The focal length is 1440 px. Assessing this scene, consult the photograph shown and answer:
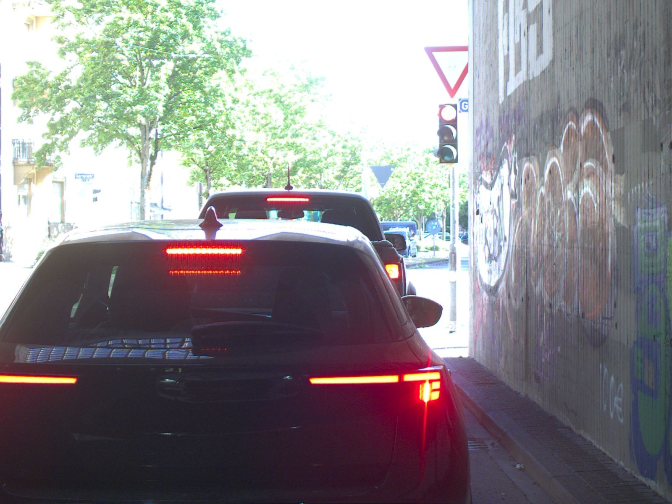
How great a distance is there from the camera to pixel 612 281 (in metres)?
9.02

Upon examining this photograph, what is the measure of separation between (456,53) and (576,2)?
9368 millimetres

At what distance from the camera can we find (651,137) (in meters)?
7.95

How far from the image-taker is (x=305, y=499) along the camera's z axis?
443 centimetres

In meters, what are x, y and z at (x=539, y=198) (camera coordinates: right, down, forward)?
(1.66, -0.44, 11.73)

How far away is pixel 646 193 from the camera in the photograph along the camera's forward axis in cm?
812

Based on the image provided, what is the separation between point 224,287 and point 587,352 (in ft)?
18.3

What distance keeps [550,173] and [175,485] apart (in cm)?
737

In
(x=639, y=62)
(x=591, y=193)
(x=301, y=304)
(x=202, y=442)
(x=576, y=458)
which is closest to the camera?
(x=202, y=442)

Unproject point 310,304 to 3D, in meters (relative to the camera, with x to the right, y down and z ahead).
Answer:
(-0.08, 0.17, 4.75)

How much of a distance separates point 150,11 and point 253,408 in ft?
171

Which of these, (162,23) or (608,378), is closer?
(608,378)

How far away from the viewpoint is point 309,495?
426cm

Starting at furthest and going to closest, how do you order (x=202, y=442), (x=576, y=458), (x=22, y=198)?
(x=22, y=198)
(x=576, y=458)
(x=202, y=442)

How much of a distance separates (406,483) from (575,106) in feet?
20.9

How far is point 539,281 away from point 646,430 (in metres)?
3.80

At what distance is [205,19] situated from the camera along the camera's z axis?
182 feet

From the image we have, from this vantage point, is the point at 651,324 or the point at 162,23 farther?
the point at 162,23

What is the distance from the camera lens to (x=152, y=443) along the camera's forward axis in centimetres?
426

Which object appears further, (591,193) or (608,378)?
(591,193)

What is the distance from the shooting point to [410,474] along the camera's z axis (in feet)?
14.8

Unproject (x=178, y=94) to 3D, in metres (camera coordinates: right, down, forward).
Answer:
(-6.29, -6.24, 57.40)

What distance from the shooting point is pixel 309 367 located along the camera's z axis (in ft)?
14.4
